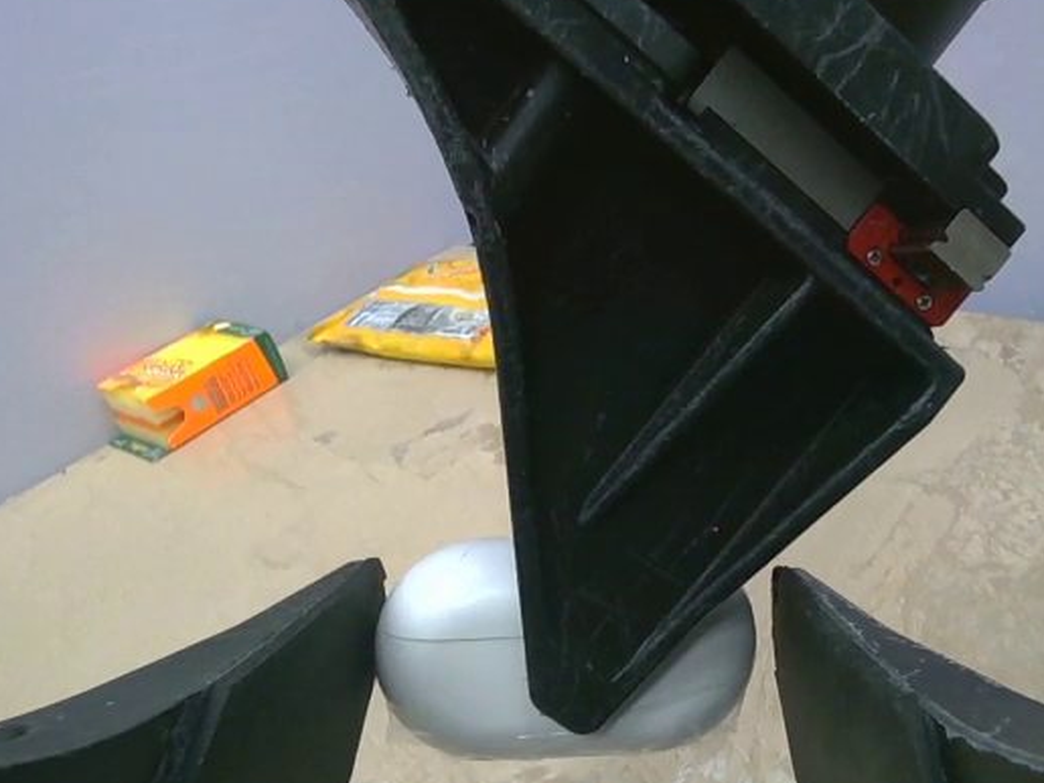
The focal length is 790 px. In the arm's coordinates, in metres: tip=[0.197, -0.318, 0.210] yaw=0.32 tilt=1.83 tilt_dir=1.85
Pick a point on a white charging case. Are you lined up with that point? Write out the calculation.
White charging case: at (451, 648)
Where the gripper would land if it went straight down: below the picture
Gap right in the picture ~ -0.018 m
Gap up in the picture ~ -0.019 m (as if seen from straight overhead; perspective puts the point's pixel above the landing spot)
Picture right, in the arm's axes = (cos(yaw), sin(yaw)) = (cos(0.32), sin(0.32)) = (0.949, 0.315)
Picture up, in the arm's axes = (-sin(yaw), cos(yaw)) = (-0.315, 0.949)
Move = gap right * picture right + gap up * picture up = -0.018 * (0.949, 0.315) + (-0.019) * (-0.315, 0.949) = (-0.011, -0.024) m
New position = tip + move = (0.197, -0.318) + (-0.011, -0.024) = (0.186, -0.342) m
Length of the move = sqrt((-0.011)**2 + (-0.024)**2) = 0.026 m
Lined up (within 0.02 m)? 0.026 >= 0.02, so no
